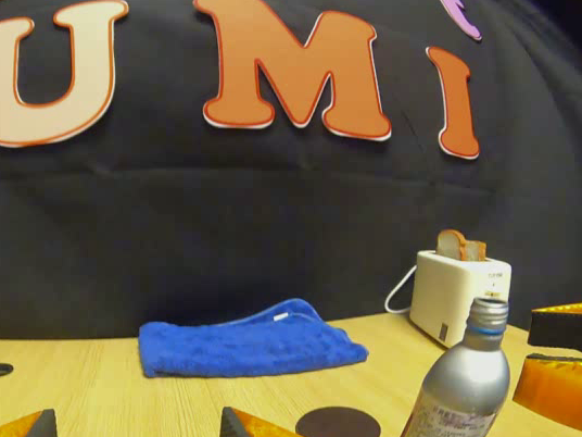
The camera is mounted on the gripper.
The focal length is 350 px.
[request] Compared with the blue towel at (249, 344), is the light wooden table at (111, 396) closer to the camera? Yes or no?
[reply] Yes
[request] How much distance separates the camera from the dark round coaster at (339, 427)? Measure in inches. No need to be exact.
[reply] 12 in
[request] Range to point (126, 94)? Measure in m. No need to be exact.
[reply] 0.48 m
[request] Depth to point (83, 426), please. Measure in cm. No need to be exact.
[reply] 26 cm
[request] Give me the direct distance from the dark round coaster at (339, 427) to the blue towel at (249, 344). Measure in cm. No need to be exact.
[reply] 22 cm
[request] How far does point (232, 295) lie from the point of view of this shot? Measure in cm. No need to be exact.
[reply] 60 cm
